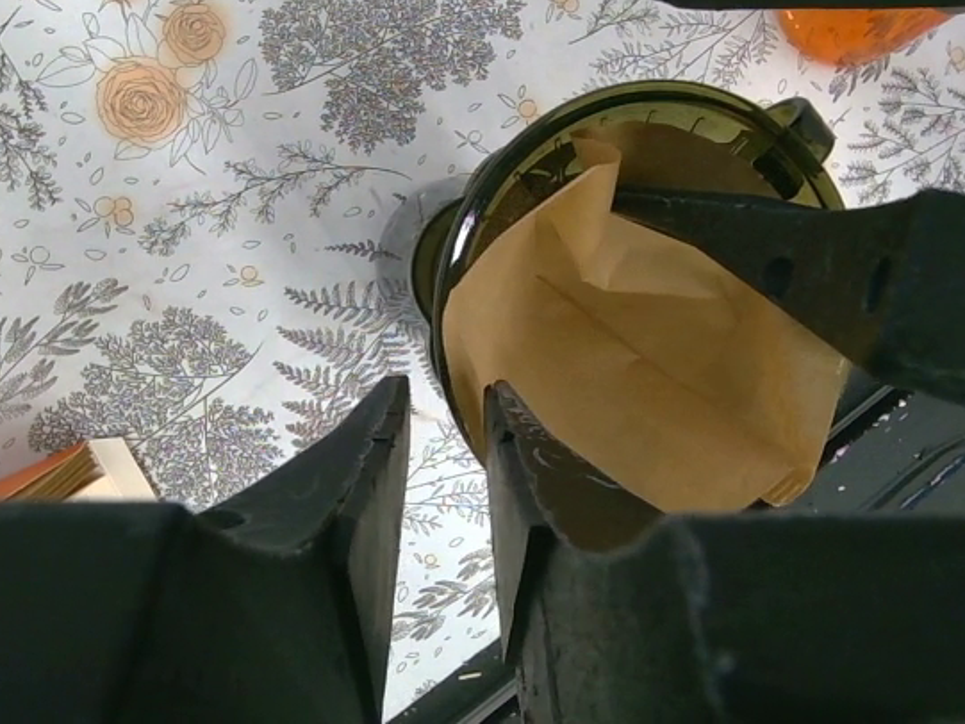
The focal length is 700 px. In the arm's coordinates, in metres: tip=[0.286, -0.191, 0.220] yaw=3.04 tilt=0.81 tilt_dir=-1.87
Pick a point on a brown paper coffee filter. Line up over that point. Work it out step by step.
Brown paper coffee filter: pixel (643, 353)
Going straight down, the gripper lands at: (444, 392)
Offset right in the image ≈ 0.060 m
Offset up in the image ≈ 0.003 m
Image right, in the arm's axes = (cos(yaw), sin(yaw)) = (cos(3.04), sin(3.04)) = (-0.995, 0.101)
Image up, in the arm's axes = (-sin(yaw), cos(yaw)) = (-0.101, -0.995)
Move = offset right · image right + offset up · image up = 0.060 · (-0.995, 0.101) + 0.003 · (-0.101, -0.995) = (-0.060, 0.003) m
Goal = tip + move = (0.286, -0.191) + (-0.060, 0.003) = (0.226, -0.188) m
Distance to move = √((-0.060)² + 0.003²) = 0.060 m
Lined up before the move (within 0.02 m)? 0.060 ≥ 0.02, so no
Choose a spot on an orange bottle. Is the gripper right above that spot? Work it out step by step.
Orange bottle: pixel (833, 36)
Going straight down, the gripper lands at: (444, 392)
Offset right in the image ≈ 0.247 m
Offset up in the image ≈ 0.149 m
Image right, in the arm's axes = (cos(yaw), sin(yaw)) = (cos(3.04), sin(3.04)) = (-0.995, 0.101)
Image up, in the arm's axes = (-sin(yaw), cos(yaw)) = (-0.101, -0.995)
Move = offset right · image right + offset up · image up = 0.247 · (-0.995, 0.101) + 0.149 · (-0.101, -0.995) = (-0.261, -0.123) m
Goal = tip + move = (0.286, -0.191) + (-0.261, -0.123) = (0.025, -0.314) m
Distance to move = √((-0.261)² + (-0.123)²) = 0.289 m
Lined up (within 0.02 m)? 0.289 ≥ 0.02, so no
